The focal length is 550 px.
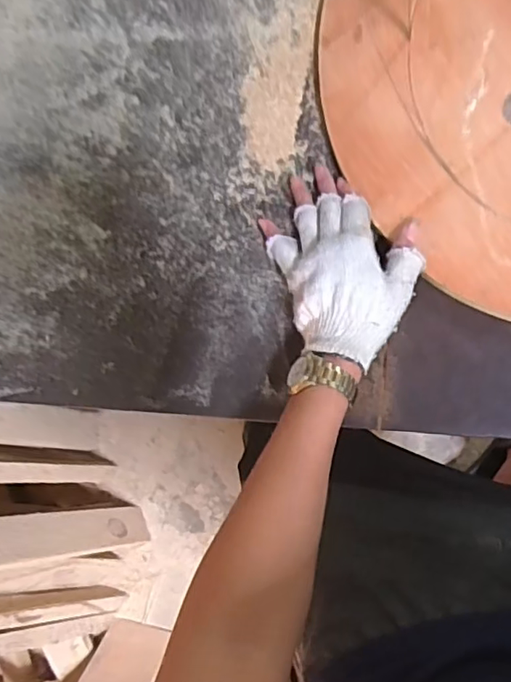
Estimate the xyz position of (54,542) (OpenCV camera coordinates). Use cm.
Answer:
(-39.1, 41.6, 113.5)

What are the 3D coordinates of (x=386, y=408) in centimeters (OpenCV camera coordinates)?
(12.5, 6.7, 50.9)

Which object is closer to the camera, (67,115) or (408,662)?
(408,662)

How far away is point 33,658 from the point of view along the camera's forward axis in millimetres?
1218

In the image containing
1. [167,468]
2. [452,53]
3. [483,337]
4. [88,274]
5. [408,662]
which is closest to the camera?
[408,662]

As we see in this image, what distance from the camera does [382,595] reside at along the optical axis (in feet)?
1.444

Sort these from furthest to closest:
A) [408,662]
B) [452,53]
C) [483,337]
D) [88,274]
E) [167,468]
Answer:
[167,468] > [88,274] > [452,53] > [483,337] > [408,662]

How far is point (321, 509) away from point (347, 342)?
14.4cm

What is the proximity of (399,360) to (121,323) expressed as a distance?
273 mm

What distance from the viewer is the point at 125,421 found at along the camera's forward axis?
135.2 centimetres

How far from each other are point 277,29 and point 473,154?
0.726ft

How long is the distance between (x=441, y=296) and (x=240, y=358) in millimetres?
197

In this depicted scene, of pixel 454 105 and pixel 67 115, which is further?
pixel 67 115

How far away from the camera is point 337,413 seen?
45.7cm

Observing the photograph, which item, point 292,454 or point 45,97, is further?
point 45,97

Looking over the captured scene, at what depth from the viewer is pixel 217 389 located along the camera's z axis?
0.558 meters

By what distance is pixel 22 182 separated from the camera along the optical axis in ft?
2.141

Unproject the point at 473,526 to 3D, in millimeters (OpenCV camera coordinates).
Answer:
(206, 175, 472)

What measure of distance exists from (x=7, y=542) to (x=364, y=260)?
89.1cm

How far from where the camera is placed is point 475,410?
0.486 metres

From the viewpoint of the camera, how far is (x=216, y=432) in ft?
4.443

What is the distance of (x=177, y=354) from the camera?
58.1 cm

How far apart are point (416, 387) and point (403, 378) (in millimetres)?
15
